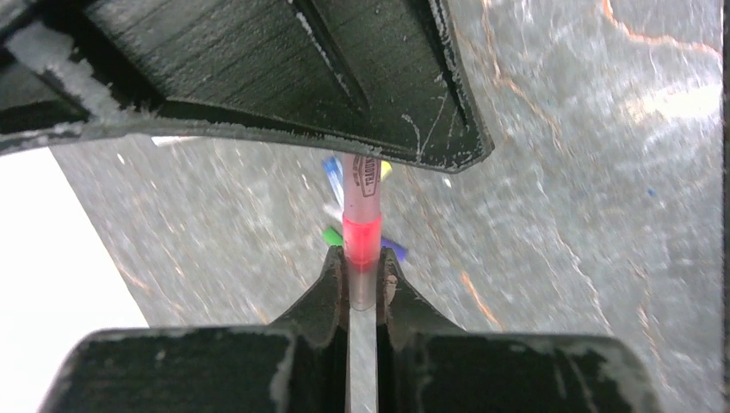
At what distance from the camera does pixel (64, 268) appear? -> Approx. 53.5 centimetres.
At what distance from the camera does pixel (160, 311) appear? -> Approx. 55.9 centimetres.
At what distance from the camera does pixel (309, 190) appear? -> Approx. 34.5 centimetres.
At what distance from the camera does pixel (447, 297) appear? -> Approx. 32.8 centimetres.
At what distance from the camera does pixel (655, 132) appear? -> Approx. 21.8 centimetres.
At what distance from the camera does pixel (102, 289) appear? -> Approx. 57.2 centimetres.
